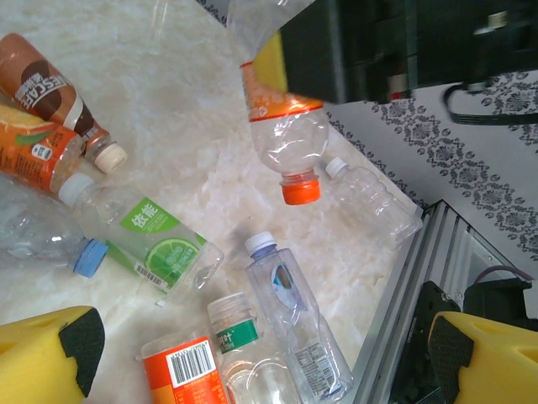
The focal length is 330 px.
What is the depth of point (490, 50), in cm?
17.2
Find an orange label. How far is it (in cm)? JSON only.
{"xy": [181, 374], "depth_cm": 24.9}
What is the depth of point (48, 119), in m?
0.327
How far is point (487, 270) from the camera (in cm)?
60.1
